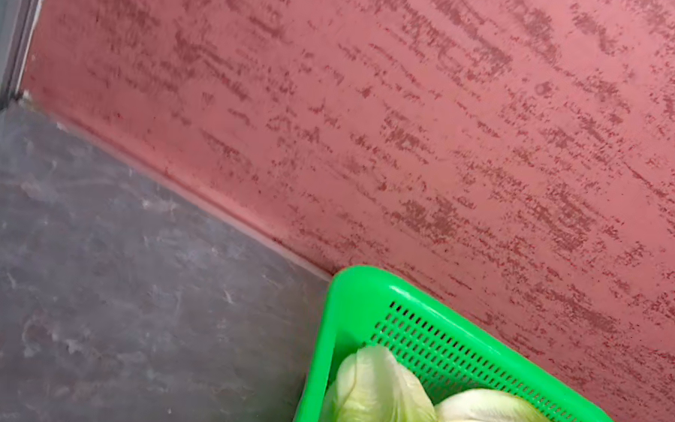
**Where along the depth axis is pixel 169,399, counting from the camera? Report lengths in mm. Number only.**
367

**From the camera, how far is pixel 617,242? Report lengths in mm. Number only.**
539

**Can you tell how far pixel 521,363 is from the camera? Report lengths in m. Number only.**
0.471

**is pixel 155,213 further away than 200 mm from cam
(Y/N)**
Y

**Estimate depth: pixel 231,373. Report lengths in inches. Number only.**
16.1

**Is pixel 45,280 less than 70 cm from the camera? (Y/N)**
Y

